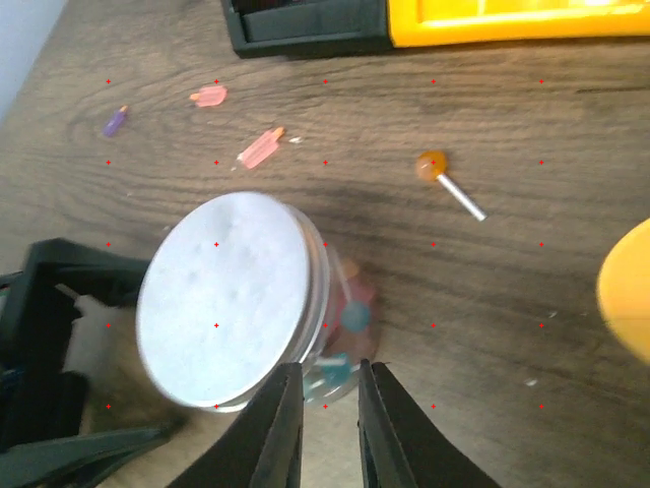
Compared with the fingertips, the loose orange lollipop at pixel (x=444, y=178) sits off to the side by 2.2 inches to the right.
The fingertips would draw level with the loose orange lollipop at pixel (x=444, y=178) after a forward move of 4.5 inches.
